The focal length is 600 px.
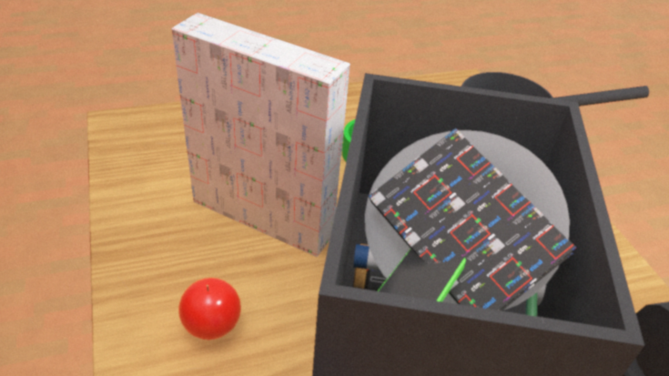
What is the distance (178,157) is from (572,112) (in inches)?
24.73

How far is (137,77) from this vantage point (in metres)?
2.639

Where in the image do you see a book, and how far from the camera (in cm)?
[471, 223], 67.9 cm

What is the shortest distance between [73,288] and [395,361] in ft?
4.735

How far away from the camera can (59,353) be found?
1.627 metres

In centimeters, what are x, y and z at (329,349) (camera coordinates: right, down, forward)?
(-0.6, 16.6, 62.0)

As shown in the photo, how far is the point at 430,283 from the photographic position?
2.110 ft

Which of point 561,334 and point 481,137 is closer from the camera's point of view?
point 561,334

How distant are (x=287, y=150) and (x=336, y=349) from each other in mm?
278

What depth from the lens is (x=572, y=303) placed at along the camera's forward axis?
0.701m

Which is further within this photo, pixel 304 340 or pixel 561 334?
pixel 304 340

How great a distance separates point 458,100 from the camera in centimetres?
85.0

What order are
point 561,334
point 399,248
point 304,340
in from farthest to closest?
point 304,340
point 399,248
point 561,334

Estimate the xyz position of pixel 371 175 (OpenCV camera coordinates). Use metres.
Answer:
(0.060, -0.020, 0.964)

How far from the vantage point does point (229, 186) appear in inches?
34.88

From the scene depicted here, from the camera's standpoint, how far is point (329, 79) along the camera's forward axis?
2.269 feet

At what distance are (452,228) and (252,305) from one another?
30.1 cm

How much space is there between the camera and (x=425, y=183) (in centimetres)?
71.0

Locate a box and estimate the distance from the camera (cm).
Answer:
(262, 129), 78.3 cm
